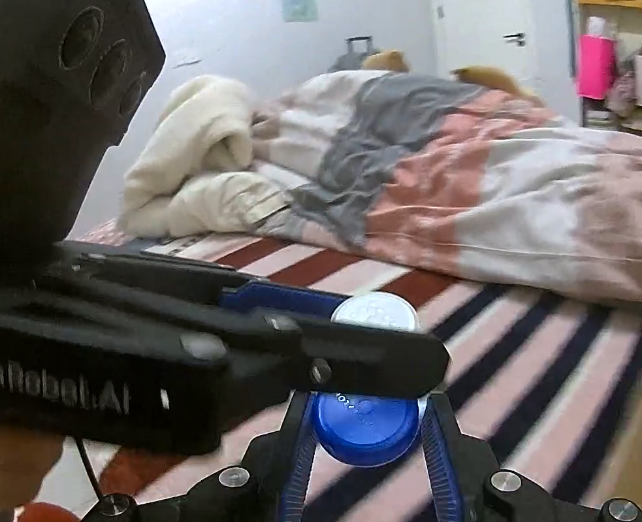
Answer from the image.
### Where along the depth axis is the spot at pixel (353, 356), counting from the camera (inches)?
3.0

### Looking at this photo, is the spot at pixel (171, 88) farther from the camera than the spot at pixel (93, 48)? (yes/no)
Yes.

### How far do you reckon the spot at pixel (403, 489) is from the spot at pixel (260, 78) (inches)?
96.7

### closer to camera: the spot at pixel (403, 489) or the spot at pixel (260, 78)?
spot at pixel (403, 489)

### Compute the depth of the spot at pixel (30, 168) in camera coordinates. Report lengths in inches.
2.8

